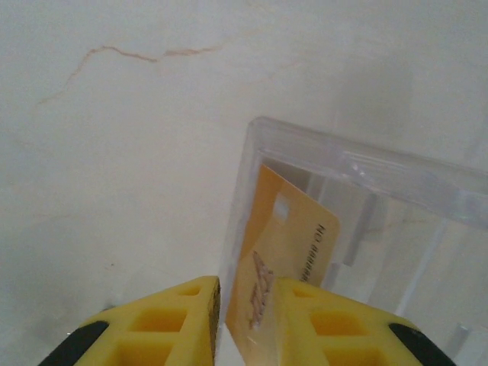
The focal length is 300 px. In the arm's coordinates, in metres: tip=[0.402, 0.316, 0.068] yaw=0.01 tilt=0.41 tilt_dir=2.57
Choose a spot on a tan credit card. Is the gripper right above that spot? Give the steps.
Tan credit card: at (290, 236)
Spot straight below the gripper: (264, 261)
Gap right in the image ≈ 0.010 m
Gap up in the image ≈ 0.014 m
Image right, in the arm's axes = (cos(yaw), sin(yaw)) = (cos(0.01), sin(0.01)) = (1.000, 0.010)
Image up, in the arm's axes = (-sin(yaw), cos(yaw)) = (-0.010, 1.000)
Move = gap right * image right + gap up * image up = 0.010 * (1.000, 0.010) + 0.014 * (-0.010, 1.000) = (0.010, 0.014) m
New position = tip + move = (0.402, 0.316) + (0.010, 0.014) = (0.412, 0.330) m
Length of the move = sqrt(0.010^2 + 0.014^2) = 0.017 m
Lined up (within 0.02 m)? 0.017 < 0.02, so yes
